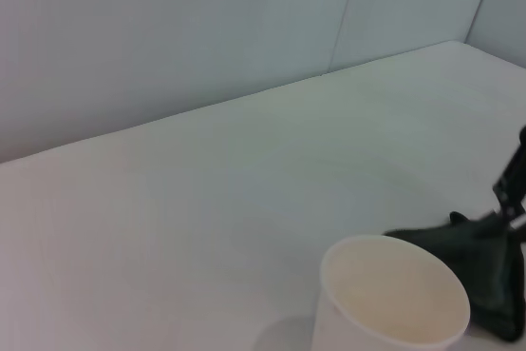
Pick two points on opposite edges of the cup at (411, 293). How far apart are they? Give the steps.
True span ≈ 7.4 cm
Edges: (321, 293), (465, 293)
Span in the image = 465 - 321 = 144 px
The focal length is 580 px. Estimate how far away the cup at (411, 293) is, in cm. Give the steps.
Depth = focal length · true span / span in the image = 580 · 7.4 / 144 = 29.8 cm
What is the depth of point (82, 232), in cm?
37.9
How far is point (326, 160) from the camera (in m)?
0.531
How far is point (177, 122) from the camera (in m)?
0.528
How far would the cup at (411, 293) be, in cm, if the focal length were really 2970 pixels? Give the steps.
Depth = focal length · true span / span in the image = 2970 · 7.4 / 144 = 152.6 cm
